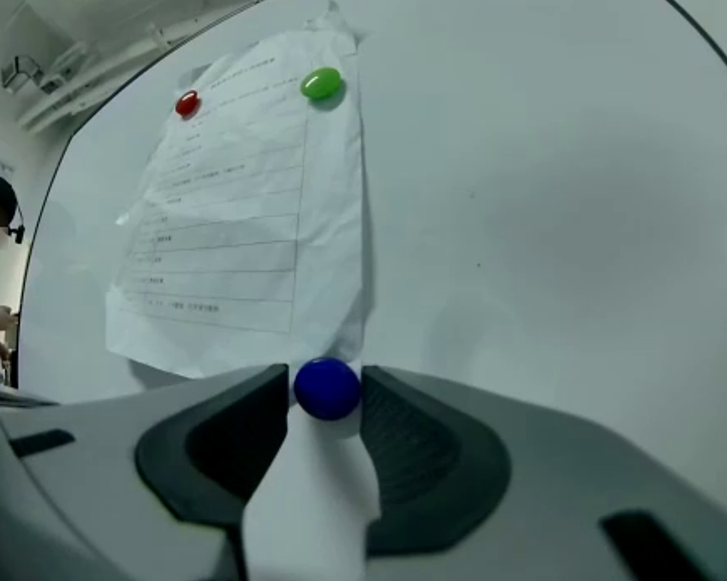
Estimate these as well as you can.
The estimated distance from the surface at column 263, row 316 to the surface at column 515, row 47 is 236 millimetres.
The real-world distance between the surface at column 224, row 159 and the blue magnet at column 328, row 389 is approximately 166 millimetres.
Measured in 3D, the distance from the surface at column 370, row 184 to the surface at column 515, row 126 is 88 millimetres.
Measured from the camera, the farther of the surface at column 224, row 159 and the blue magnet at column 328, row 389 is the surface at column 224, row 159.
